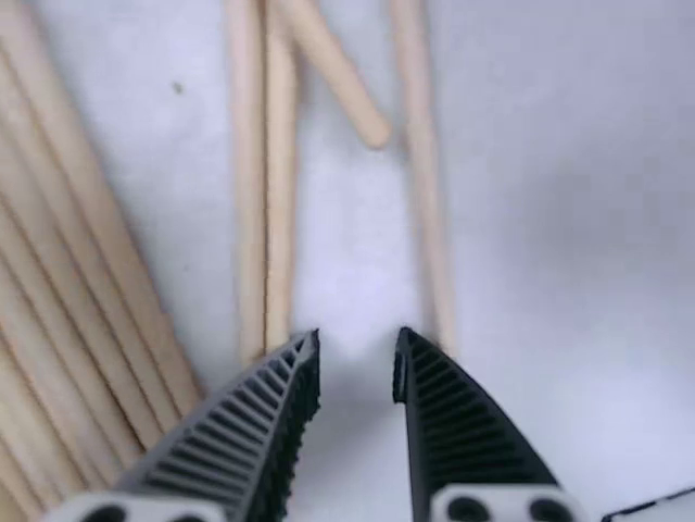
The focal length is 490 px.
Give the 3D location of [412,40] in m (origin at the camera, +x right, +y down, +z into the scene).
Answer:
(0.014, -0.039, 0.090)

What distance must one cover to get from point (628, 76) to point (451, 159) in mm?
37

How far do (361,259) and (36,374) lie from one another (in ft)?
0.274

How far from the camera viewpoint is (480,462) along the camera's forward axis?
88 mm

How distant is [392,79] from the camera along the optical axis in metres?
0.097

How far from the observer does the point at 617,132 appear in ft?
0.335

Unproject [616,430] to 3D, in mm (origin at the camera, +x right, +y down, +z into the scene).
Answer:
(85, 53, 150)

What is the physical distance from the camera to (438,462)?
9.0cm

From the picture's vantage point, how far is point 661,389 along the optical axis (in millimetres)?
143

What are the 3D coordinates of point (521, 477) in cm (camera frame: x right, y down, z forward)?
(3.1, 3.8, 8.4)

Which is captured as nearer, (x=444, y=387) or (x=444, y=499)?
(x=444, y=499)

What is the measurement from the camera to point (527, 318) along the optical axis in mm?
126

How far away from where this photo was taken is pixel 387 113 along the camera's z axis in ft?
0.329

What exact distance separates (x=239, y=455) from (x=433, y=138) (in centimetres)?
7.1

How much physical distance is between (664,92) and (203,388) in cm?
12.8

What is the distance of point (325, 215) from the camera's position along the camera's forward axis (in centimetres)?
11.0

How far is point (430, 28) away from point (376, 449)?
0.375 feet

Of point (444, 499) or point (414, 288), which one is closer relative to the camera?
point (444, 499)

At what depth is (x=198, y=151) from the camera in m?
0.101

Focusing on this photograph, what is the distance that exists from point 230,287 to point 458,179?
0.058 metres
